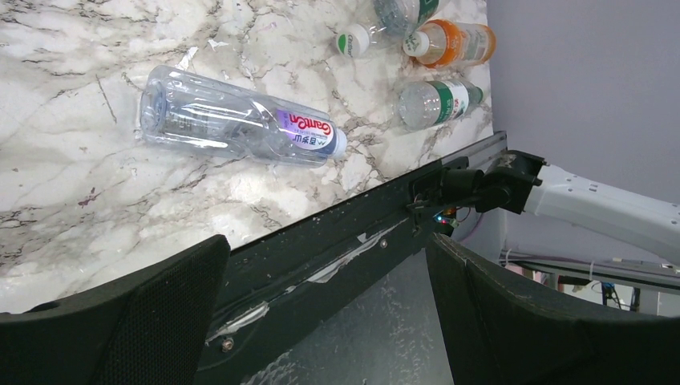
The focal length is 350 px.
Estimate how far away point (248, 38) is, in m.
0.31
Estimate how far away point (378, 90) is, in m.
0.45
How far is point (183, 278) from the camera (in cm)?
10.6
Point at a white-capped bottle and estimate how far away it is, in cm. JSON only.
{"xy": [388, 19], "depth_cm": 42.1}
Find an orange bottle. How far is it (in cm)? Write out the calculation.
Pixel: (447, 43)
Edge pixels: (449, 22), (449, 64)
Size in pixels = 64 - 22 = 42 px
Real size ~ 5.4 cm
Distance = focal length * real size / size in pixels = 350 * 5.4 / 42 = 45.0 cm
